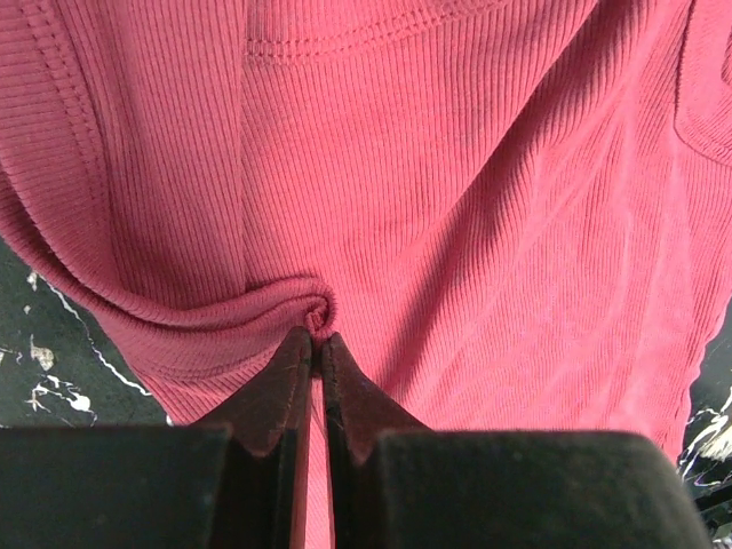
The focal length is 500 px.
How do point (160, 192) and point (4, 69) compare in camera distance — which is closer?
point (4, 69)

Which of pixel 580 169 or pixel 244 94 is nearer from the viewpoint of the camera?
pixel 244 94

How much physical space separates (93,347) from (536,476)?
14.3 centimetres

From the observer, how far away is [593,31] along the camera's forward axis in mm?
123

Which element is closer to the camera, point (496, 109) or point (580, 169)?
point (496, 109)

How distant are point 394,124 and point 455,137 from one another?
1.7cm

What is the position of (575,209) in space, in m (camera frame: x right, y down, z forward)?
(0.071, -0.022, 0.174)

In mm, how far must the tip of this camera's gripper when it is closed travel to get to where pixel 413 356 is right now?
42

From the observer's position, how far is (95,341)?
0.459ft

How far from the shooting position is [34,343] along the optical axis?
0.133 m

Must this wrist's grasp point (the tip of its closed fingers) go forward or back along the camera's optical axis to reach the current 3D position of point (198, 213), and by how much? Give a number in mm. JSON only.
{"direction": "back", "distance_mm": 31}

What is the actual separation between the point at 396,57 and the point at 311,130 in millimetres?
27

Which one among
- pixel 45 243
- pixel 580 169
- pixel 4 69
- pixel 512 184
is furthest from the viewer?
pixel 580 169

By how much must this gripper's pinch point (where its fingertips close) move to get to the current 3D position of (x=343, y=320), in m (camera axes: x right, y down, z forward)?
(0.008, -0.004, 0.012)

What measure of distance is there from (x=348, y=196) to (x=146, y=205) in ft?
0.172

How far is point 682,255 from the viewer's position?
20.9cm

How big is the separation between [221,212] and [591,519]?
10.5 centimetres

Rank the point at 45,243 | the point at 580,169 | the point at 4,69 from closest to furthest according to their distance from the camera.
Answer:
the point at 4,69, the point at 45,243, the point at 580,169

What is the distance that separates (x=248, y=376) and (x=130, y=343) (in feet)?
0.115

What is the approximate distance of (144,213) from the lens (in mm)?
117

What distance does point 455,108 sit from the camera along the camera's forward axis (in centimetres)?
12.7

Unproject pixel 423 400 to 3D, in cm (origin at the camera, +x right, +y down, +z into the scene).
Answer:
(2.2, 4.8, 19.2)

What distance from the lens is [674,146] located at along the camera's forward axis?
0.174 m

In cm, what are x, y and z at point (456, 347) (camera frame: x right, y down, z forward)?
(3.1, 2.5, 17.3)

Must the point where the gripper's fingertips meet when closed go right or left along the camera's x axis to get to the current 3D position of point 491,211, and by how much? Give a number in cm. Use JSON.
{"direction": "right", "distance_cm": 5.1}

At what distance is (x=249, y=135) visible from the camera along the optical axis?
117mm

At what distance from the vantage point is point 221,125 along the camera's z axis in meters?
0.105
